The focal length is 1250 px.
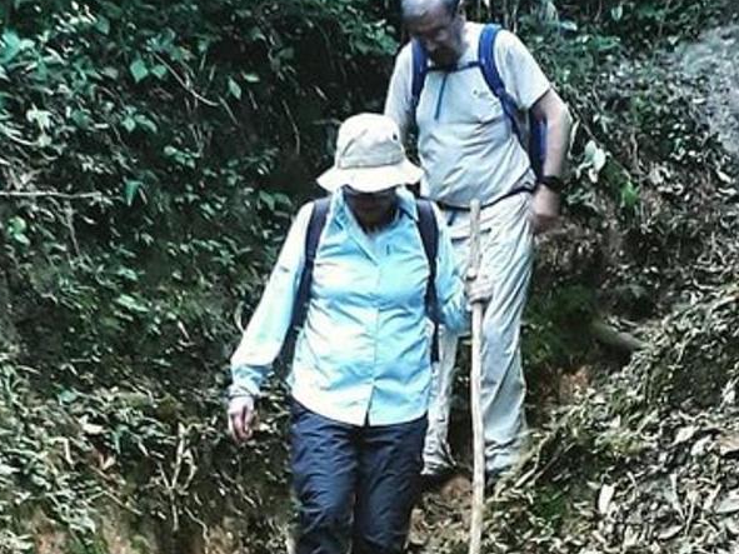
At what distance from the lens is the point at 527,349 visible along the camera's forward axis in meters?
8.40

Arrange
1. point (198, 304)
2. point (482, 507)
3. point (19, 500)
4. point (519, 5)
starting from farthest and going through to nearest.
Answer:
point (519, 5)
point (198, 304)
point (482, 507)
point (19, 500)

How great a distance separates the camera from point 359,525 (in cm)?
542

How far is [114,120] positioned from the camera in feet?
23.1

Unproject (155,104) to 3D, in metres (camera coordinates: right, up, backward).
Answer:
(-1.26, 1.02, -7.55)

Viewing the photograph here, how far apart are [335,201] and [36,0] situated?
2638 mm

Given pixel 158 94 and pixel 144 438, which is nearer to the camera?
pixel 144 438

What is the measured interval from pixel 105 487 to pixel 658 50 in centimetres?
742

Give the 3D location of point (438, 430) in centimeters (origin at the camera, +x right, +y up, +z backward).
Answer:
(39, -86, -705)

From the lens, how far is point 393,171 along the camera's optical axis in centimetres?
530

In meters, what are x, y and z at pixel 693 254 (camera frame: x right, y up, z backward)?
(2.51, 0.17, -9.56)

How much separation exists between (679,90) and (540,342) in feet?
11.5

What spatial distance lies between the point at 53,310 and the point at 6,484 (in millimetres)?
1430

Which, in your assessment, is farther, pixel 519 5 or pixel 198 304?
pixel 519 5

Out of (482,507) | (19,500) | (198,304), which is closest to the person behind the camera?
(19,500)

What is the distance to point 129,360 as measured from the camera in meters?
6.59

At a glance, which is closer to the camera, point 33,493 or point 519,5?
point 33,493

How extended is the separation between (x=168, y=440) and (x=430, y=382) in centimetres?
150

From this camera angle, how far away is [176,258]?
7267 mm

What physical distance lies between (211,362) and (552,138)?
2.29m

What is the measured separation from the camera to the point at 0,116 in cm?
626

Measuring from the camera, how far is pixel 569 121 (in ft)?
21.7

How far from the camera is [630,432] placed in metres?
6.16
